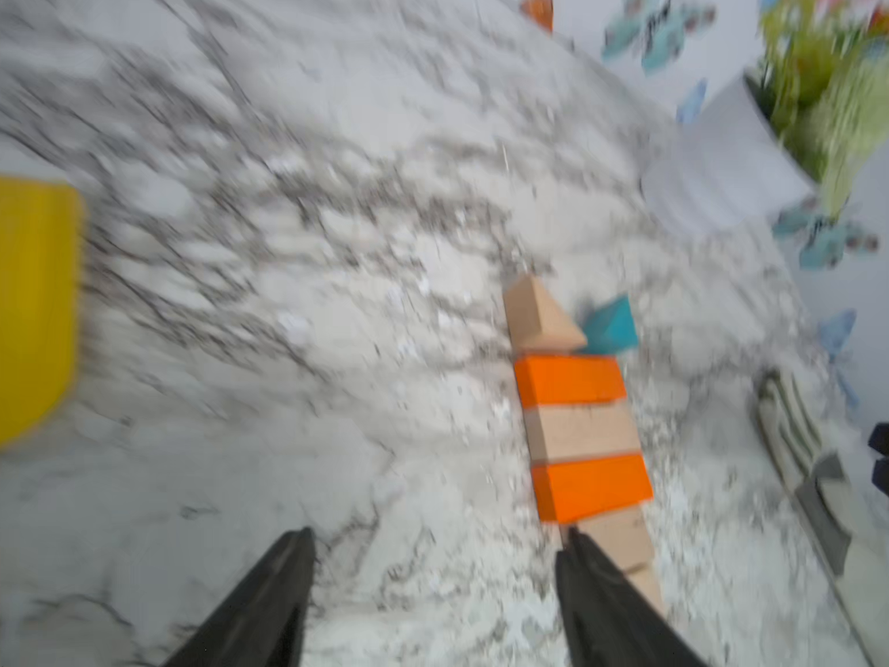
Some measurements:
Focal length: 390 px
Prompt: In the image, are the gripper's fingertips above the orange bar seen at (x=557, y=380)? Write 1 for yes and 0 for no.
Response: 0

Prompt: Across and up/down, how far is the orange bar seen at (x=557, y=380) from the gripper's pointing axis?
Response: right 7.9 cm, down 4.7 cm

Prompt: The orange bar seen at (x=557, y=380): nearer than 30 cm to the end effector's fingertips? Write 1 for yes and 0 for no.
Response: 1

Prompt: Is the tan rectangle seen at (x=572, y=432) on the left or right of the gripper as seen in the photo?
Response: right

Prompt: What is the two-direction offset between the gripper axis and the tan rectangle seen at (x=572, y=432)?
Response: right 8.5 cm, down 6.8 cm

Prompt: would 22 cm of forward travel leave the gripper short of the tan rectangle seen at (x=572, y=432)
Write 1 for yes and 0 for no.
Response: 0

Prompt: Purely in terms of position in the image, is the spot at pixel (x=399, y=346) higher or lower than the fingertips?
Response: higher

